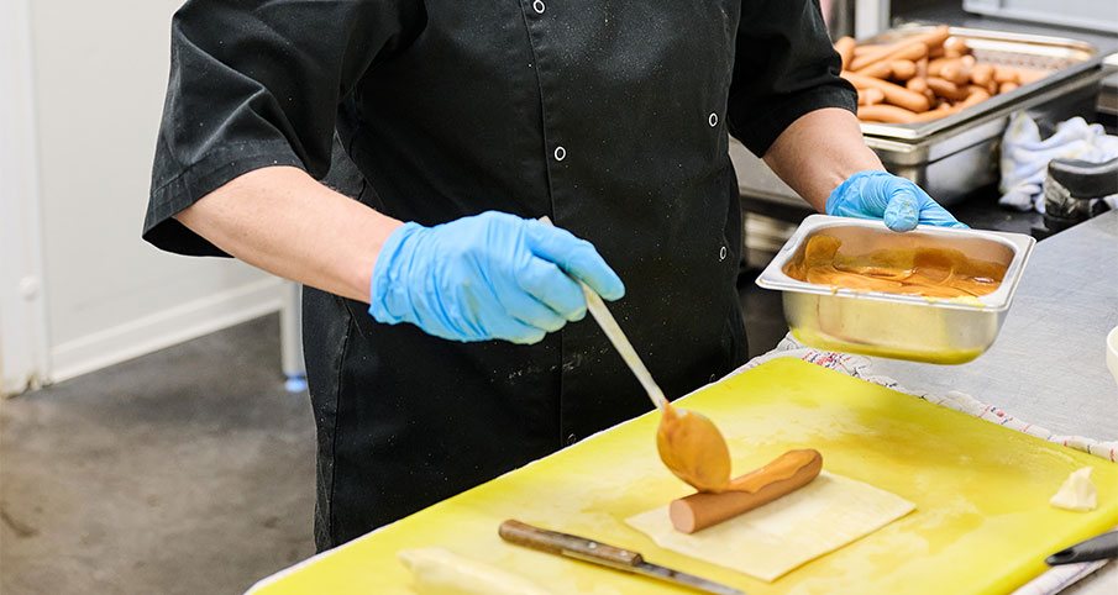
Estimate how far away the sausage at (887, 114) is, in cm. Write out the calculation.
Endpoints: (857, 112), (917, 115)
True span ~ 10.7 cm
Apparent span = sqrt((917 - 857)**2 + (115 - 112)**2) = 60 px
Focal length ~ 1330 px
Distance from the camera = focal length * true span / apparent span = 1330 * 10.7 / 60 = 237.2 cm
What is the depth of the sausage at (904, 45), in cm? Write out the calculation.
Endpoints: (847, 66), (949, 36)
True span ~ 21.4 cm
Apparent span = sqrt((949 - 847)**2 + (66 - 36)**2) = 106 px
Distance from the camera = focal length * true span / apparent span = 1330 * 21.4 / 106 = 268.5 cm
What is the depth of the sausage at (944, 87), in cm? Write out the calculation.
Endpoints: (926, 78), (967, 94)
True span ~ 8.4 cm
Apparent span = sqrt((967 - 926)**2 + (94 - 78)**2) = 44 px
Distance from the camera = focal length * true span / apparent span = 1330 * 8.4 / 44 = 253.9 cm
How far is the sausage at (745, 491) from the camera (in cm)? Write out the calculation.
Endpoints: (672, 523), (822, 458)
True span ~ 15.1 cm
Apparent span = sqrt((822 - 672)**2 + (523 - 458)**2) = 163 px
Distance from the camera = focal length * true span / apparent span = 1330 * 15.1 / 163 = 123.2 cm
